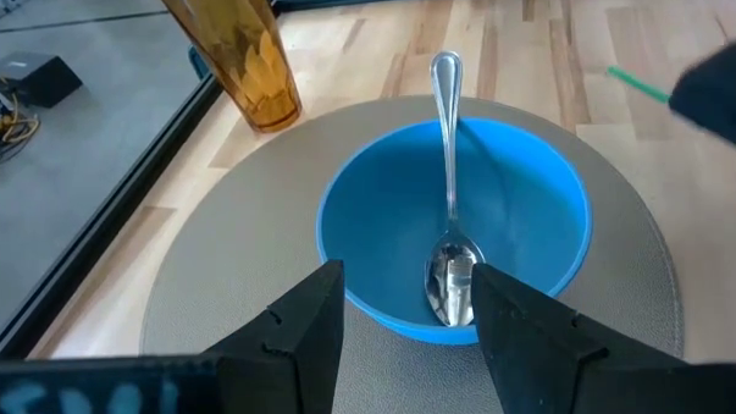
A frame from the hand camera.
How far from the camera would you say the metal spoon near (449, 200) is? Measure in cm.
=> 25.5
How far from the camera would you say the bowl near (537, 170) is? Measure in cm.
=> 24.1
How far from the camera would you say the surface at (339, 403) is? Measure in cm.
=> 23.5
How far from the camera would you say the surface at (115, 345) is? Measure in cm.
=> 29.9
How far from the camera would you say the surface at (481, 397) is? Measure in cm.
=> 22.0
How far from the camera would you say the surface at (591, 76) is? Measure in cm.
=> 36.8
